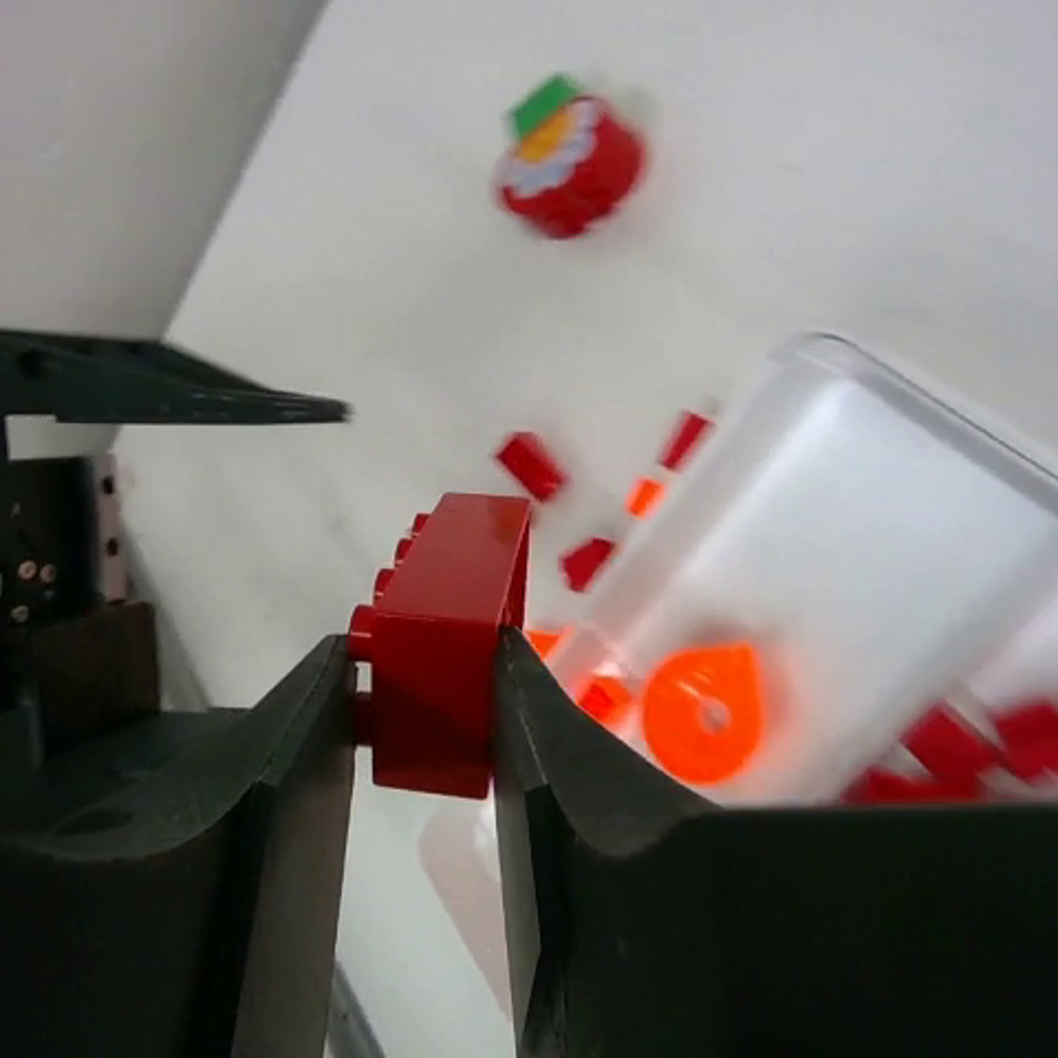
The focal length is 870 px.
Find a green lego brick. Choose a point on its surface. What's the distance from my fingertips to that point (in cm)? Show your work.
Where the fingertips would meet: at (425, 648), depth ≈ 14.9 cm
Green lego brick: at (556, 89), depth ≈ 38.9 cm
Forward = object depth − fingertip depth = 38.9 − 14.9 = 24.0 cm
Right of the fingertips ≈ 5.0 cm
Down from the fingertips ≈ -22.0 cm
Straight-line distance = √(forward² + right² + down²) = √(24.0² + 5.0² + (-22.0)²) = 32.9 cm
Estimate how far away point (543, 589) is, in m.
0.393
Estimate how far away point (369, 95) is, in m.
0.541
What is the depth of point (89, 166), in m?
0.656
